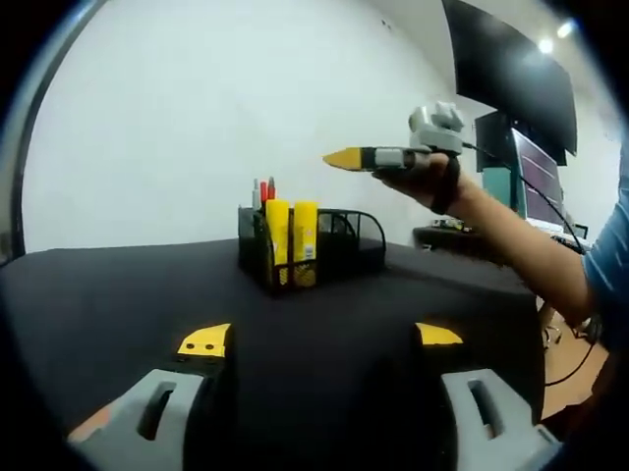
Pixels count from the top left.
Point (x=416, y=134) sits 225 mm from the camera.
Point (x=181, y=124) sits 425 mm from the camera.
The white wall at (x=197, y=107) sits 439 mm from the camera.
Point (x=394, y=80) sits 909 mm from the camera.
Point (x=287, y=294) sits 244 mm from the camera.
Point (x=486, y=217) sits 204 mm from the camera.
